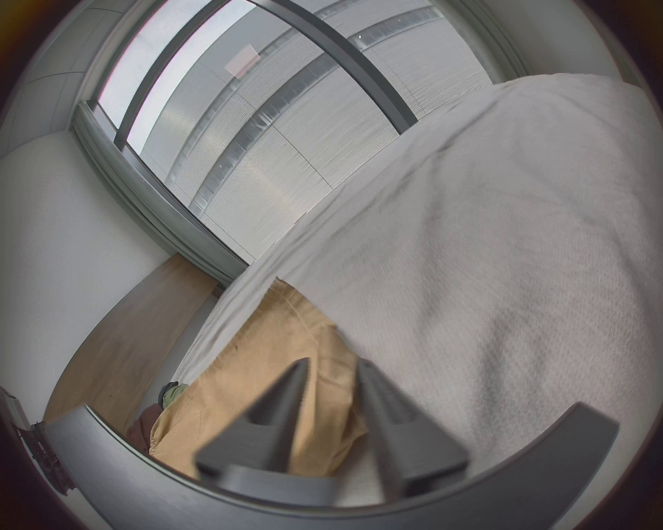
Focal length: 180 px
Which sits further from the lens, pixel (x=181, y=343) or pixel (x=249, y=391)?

pixel (x=181, y=343)

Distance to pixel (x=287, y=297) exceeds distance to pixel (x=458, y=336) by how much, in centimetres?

15.8

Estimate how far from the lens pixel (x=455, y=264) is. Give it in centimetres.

10.5

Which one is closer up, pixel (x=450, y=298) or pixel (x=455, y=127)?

pixel (x=450, y=298)

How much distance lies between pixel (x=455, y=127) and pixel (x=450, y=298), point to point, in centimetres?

42.5

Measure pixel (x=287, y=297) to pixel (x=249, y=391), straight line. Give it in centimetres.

12.3

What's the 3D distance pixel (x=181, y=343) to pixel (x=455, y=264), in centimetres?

120.6

